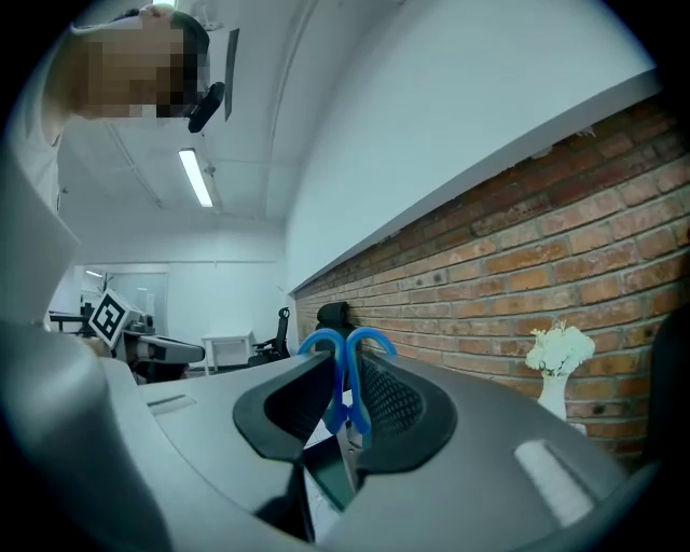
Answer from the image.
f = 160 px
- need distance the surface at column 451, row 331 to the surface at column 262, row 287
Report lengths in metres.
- Approximately 3.284m.
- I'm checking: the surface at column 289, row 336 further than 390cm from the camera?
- nope
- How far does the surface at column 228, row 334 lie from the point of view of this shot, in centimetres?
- Depth: 244.7cm.
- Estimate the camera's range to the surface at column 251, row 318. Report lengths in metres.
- Depth: 2.822m.
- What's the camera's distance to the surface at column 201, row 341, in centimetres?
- Its depth is about 227.8cm.
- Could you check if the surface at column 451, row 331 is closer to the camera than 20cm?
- nope
